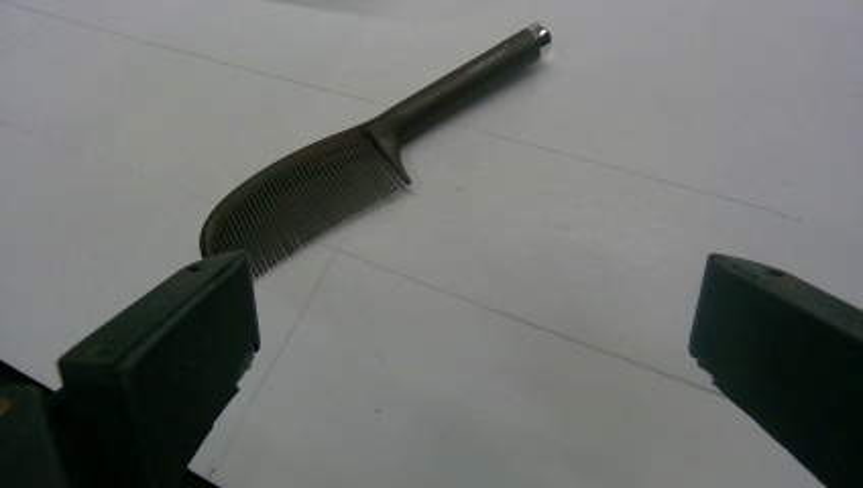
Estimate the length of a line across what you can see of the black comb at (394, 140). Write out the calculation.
Real size ≈ 21.3 cm
Edge pixels: (207, 255), (549, 46)
Size in pixels = sqrt((549 - 207)^2 + (255 - 46)^2) = 401 px
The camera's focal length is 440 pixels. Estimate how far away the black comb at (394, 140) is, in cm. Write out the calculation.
Depth = focal length * real size / size in pixels = 440 * 21.3 / 401 = 23.4 cm
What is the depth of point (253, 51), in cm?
28.9
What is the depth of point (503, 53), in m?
0.240
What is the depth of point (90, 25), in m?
0.319
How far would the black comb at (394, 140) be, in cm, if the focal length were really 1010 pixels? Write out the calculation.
Depth = focal length * real size / size in pixels = 1010 * 21.3 / 401 = 53.6 cm
